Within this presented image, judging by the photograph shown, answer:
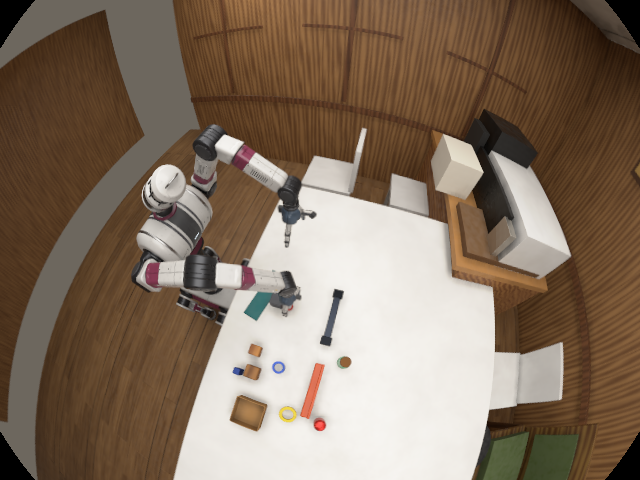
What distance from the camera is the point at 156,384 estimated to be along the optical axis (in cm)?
128.6

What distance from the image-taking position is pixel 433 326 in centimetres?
100.4

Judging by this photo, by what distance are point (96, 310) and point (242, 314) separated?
2217 millimetres

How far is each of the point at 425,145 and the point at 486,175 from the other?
3.444 ft

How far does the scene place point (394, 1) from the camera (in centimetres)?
100.2

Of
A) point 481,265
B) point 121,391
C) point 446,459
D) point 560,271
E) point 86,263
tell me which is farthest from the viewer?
point 86,263

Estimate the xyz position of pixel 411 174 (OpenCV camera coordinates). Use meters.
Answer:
(1.103, -0.789, 2.477)

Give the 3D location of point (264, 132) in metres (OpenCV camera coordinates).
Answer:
(-0.690, -1.336, 2.518)

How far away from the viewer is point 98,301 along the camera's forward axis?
1580 mm

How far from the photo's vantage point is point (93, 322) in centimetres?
144.1

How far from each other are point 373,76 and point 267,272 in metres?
2.00

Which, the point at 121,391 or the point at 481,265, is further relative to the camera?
the point at 121,391

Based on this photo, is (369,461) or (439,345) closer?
(369,461)

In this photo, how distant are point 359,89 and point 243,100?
4.342 feet

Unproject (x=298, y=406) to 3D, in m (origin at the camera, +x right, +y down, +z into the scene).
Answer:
(-0.093, 0.722, 0.785)

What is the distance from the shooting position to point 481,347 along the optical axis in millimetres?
924

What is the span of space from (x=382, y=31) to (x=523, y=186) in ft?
5.45

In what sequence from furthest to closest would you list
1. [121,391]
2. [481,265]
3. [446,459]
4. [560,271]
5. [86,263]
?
[86,263] > [560,271] > [121,391] > [481,265] > [446,459]

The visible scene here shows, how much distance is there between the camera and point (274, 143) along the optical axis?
263.2 cm

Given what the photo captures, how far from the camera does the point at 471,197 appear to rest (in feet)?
4.51

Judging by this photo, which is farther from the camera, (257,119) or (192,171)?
(192,171)

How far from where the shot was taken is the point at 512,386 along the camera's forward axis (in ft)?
3.23

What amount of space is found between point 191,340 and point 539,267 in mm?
2650
